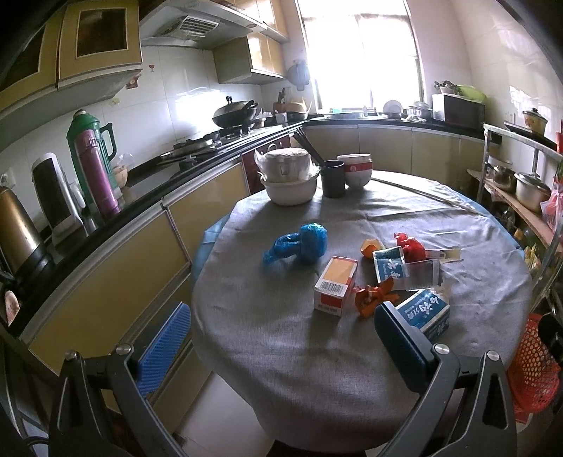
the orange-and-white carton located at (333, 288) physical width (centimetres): 5.1
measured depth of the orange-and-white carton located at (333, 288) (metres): 0.296
